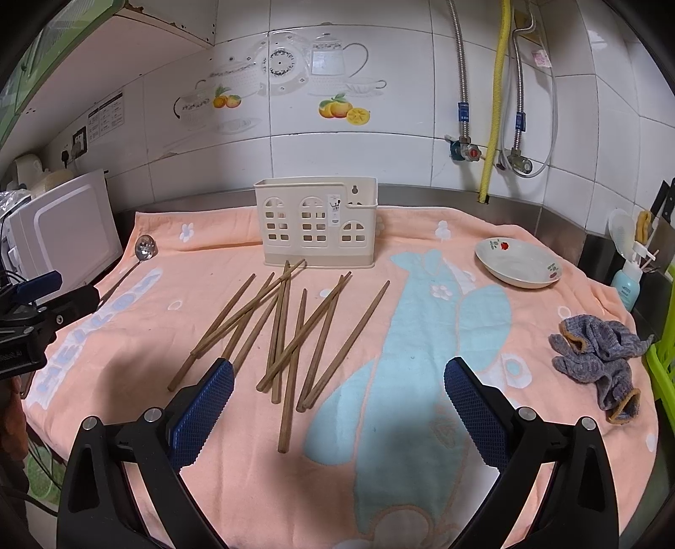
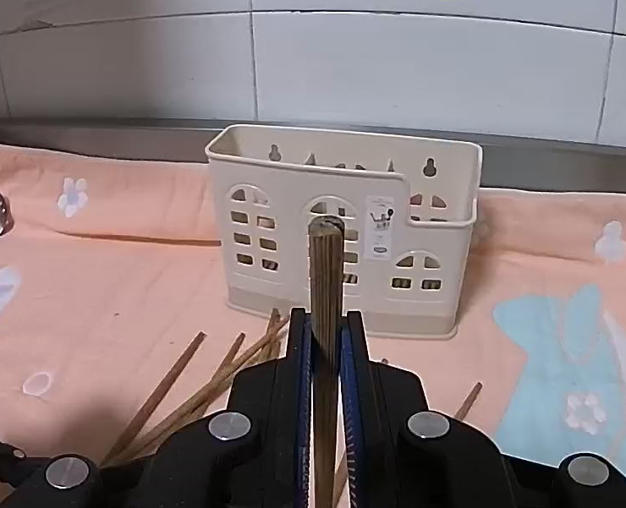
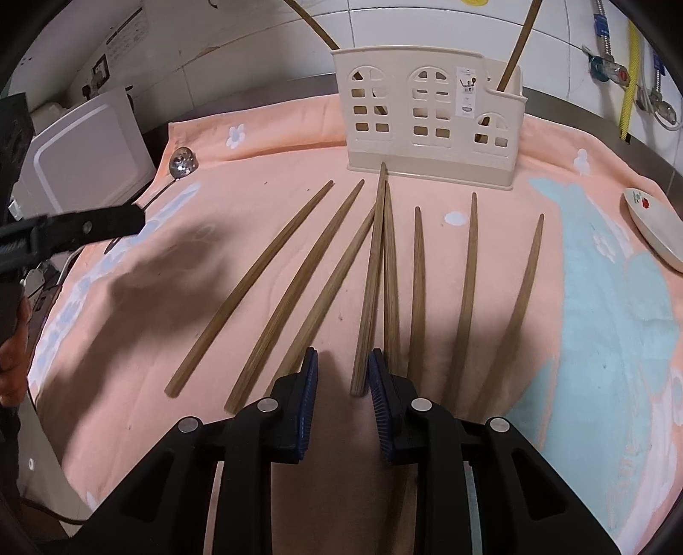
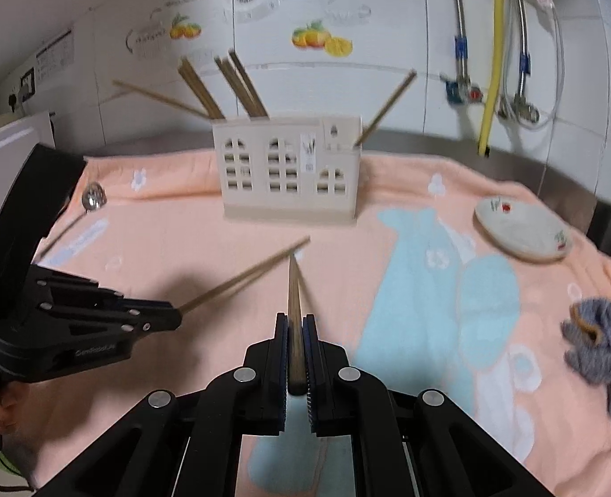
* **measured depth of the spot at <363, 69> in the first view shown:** 368 mm
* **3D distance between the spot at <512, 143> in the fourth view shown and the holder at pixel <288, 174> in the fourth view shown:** 460 mm
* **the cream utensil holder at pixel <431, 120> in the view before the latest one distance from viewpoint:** 201 mm
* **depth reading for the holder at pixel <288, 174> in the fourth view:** 334 mm
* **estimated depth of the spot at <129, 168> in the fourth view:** 452 mm
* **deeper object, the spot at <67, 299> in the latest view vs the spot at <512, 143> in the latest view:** the spot at <512, 143> in the latest view
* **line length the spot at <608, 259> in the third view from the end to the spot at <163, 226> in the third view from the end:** 442 mm
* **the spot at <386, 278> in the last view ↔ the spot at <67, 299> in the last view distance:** 288 mm
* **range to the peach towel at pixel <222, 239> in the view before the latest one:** 217 mm
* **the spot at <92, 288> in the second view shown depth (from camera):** 458 mm
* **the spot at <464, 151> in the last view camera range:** 408 mm
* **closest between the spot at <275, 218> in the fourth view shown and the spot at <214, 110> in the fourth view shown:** the spot at <214, 110> in the fourth view shown
